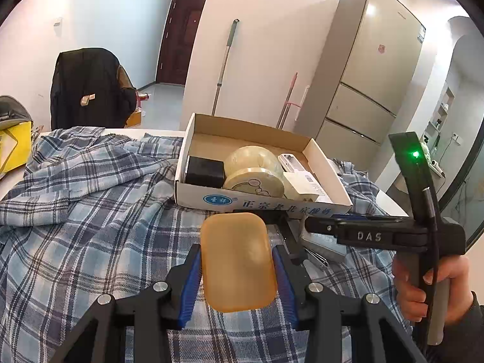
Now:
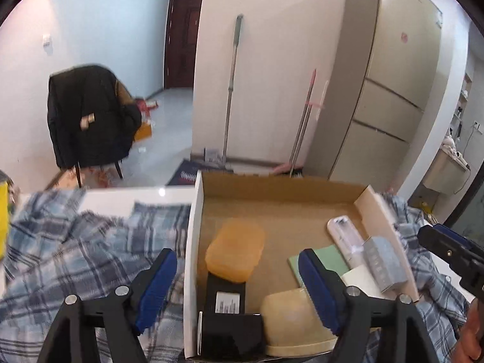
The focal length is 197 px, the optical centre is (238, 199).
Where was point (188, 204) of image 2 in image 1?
[182, 137]
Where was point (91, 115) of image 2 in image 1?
[92, 95]
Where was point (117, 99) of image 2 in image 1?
[118, 82]
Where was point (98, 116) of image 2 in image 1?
[98, 96]
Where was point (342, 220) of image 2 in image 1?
[289, 156]
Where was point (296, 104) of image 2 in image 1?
[277, 104]
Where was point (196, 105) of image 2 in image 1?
[186, 97]
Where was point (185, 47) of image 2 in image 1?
[181, 44]
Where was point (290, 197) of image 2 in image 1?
[252, 139]
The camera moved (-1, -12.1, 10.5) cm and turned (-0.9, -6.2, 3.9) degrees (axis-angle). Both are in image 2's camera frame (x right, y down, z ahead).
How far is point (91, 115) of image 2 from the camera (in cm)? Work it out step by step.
In image 1: (92, 95)
Lens distortion: too large to triangulate
Estimated depth ≈ 81.4 cm
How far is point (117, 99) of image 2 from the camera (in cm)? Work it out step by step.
In image 1: (118, 82)
Lens distortion: too large to triangulate
Estimated depth ≈ 88.3 cm
